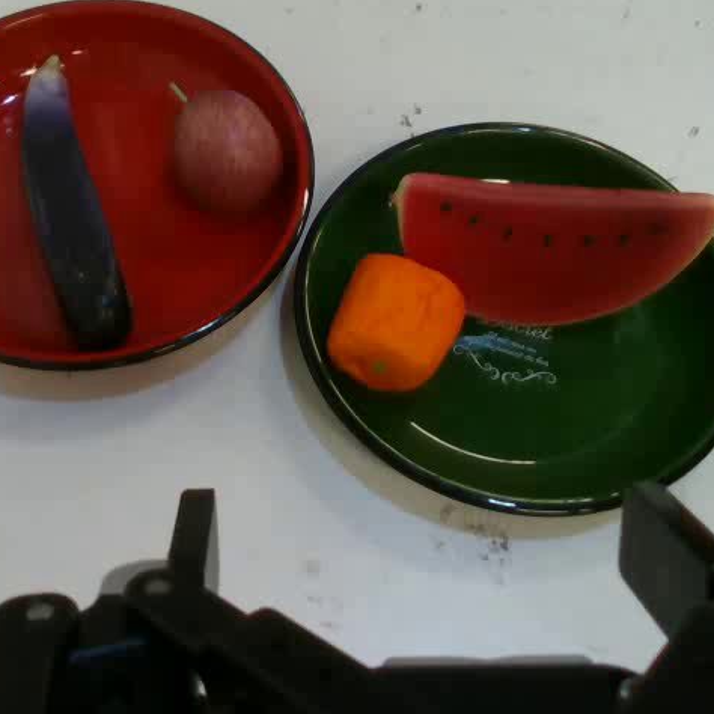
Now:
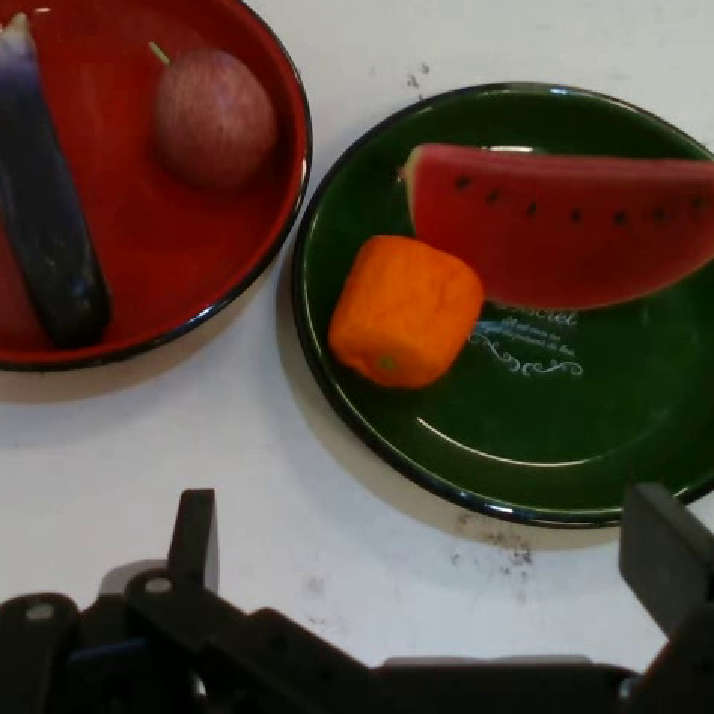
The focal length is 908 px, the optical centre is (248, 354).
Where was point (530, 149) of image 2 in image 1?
[508, 180]
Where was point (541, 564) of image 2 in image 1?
[517, 550]
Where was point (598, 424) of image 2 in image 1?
[570, 426]
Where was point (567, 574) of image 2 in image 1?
[539, 560]
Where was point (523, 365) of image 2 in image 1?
[502, 374]
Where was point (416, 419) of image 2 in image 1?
[406, 421]
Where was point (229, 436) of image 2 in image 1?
[236, 432]
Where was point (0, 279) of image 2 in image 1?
[32, 290]
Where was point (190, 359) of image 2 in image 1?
[202, 364]
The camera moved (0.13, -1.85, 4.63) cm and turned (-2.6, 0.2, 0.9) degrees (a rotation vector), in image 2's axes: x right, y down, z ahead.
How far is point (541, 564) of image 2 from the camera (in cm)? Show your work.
Same point in image 1: (517, 550)
Lens distortion: small
Corrected for the turn = (517, 550) rotated by (2.6, -0.2, -0.9) degrees = (514, 503)
Disparity in y = 503 − 564 = -61 px
Pixels from centre = 503 − 354 = 149 px
Depth = (focal length × move down − pixels from centre × move ahead) ÷ disparity = (908 × (-1.85) − 149 × 4.63) ÷ (-61) = (-1679.8 − 689.87) ÷ (-61) = -2369.67 ÷ (-61) = 38.8 cm
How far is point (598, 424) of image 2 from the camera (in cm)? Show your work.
Same point in image 1: (570, 426)
Lens distortion: small
Corrected for the turn = (570, 426) rotated by (2.6, -0.2, -0.9) degrees = (566, 380)
Disparity in y = 380 − 424 = -44 px
Pixels from centre = 380 − 354 = 26 px
Depth = (focal length × move down − pixels from centre × move ahead) ÷ disparity = (908 × (-1.85) − 26 × 4.63) ÷ (-44) = (-1679.8 − 120.38) ÷ (-44) = -1800.18 ÷ (-44) = 40.9 cm
